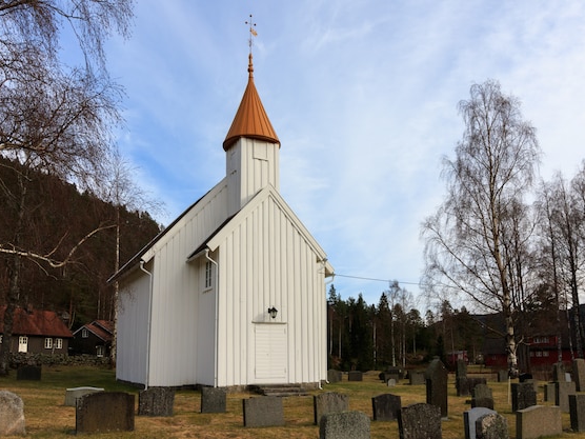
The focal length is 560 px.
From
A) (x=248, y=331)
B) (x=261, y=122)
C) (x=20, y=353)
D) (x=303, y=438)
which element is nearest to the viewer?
(x=303, y=438)

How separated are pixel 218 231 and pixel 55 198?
819 centimetres

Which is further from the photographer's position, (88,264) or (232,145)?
(232,145)

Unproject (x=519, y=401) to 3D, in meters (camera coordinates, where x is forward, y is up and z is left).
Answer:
(15.01, -4.84, -6.03)

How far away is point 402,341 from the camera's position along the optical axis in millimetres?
69616

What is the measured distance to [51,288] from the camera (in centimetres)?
2546

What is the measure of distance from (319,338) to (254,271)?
344 centimetres

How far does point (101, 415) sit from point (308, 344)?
33.3 feet

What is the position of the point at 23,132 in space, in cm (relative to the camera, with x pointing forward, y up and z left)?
(898, 141, 434)

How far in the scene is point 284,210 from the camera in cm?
2051

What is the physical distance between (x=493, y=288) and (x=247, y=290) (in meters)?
14.1

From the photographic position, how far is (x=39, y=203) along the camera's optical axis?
1472 cm

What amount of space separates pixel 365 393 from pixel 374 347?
155 feet

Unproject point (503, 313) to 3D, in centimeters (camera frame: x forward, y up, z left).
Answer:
(2733, -454, -1021)

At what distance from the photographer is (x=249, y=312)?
19.1 metres

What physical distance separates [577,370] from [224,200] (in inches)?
596

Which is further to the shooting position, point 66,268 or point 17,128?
point 66,268

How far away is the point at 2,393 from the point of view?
10.2m

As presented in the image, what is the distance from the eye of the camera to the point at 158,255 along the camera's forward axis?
2054 cm

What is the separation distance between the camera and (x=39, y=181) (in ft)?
35.1

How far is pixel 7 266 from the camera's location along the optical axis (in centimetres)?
1611

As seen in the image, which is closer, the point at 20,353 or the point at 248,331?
the point at 248,331

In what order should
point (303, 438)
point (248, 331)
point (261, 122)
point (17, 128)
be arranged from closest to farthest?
point (17, 128)
point (303, 438)
point (248, 331)
point (261, 122)
